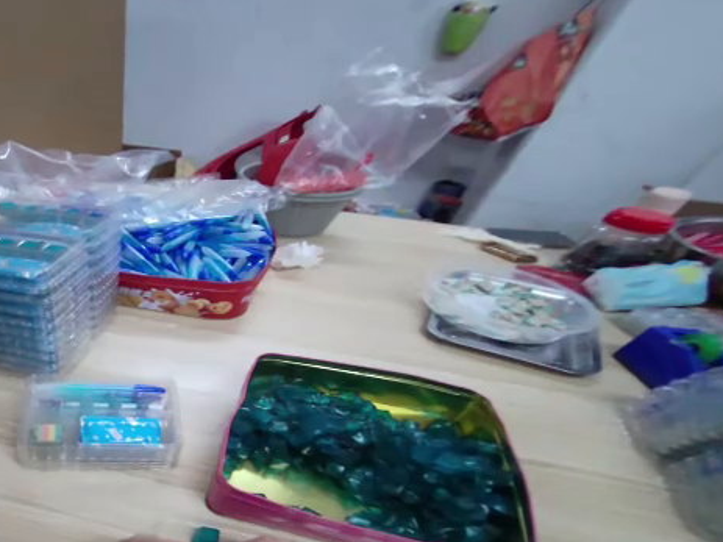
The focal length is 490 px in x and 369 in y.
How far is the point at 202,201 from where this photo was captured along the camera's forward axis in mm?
828

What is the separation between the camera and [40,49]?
0.767m

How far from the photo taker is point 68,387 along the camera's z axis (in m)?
0.400

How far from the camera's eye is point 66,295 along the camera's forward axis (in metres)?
0.439

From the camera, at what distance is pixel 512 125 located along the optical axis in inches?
75.07

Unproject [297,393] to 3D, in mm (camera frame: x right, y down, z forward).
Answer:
(-51, 162, 527)

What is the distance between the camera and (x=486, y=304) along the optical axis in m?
0.931

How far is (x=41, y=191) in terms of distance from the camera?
0.708 m

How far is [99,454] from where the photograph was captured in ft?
1.177

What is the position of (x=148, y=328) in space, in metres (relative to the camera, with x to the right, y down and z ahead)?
(-0.259, 0.083, 0.623)

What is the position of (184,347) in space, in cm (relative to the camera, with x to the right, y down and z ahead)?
(-20.0, 11.2, 60.1)

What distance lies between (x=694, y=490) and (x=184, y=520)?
1.640 ft

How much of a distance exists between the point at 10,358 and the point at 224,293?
12.23 inches

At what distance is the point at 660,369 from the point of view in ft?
2.761
